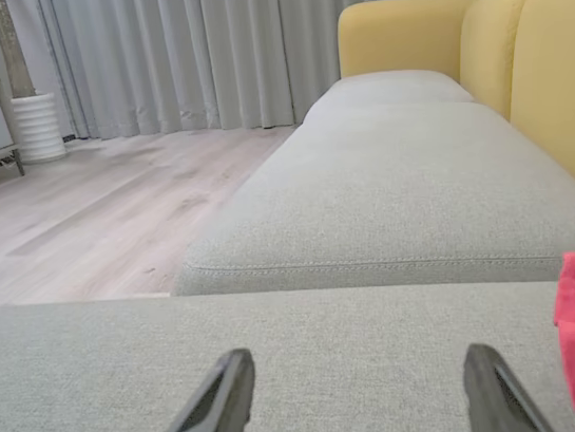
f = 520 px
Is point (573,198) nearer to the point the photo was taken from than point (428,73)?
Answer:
Yes
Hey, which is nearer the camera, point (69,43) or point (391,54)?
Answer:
Point (391,54)
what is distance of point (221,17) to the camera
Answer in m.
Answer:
3.58 m
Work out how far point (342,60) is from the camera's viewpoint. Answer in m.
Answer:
2.78 m
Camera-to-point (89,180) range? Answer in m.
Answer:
2.72 m
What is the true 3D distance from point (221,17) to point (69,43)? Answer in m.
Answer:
1.03 m
